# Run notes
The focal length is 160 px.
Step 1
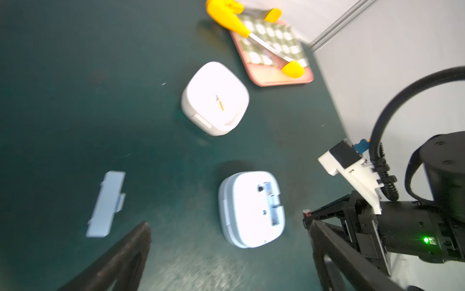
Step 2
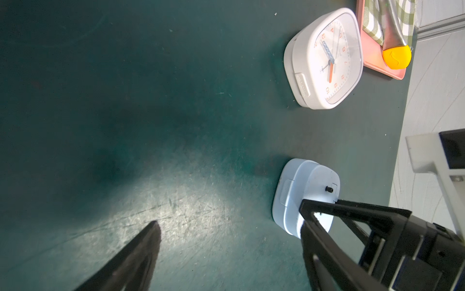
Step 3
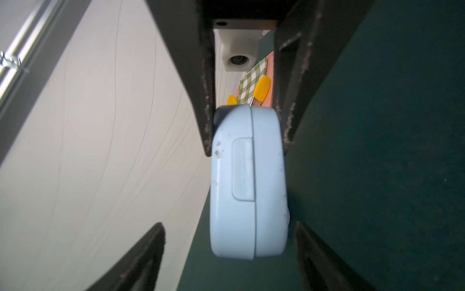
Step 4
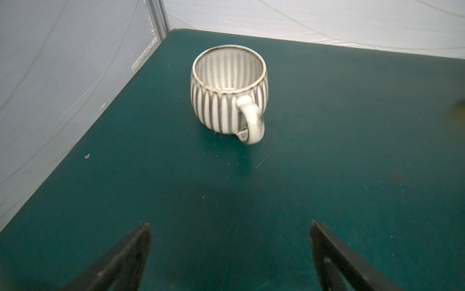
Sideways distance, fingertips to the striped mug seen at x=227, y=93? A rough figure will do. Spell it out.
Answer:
left by three millimetres
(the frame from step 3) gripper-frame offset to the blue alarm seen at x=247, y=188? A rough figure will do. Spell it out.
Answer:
right by nine millimetres, up by thirty millimetres, forward by two millimetres
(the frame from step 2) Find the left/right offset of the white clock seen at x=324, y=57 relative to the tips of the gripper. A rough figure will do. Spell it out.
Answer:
right by ninety-nine millimetres
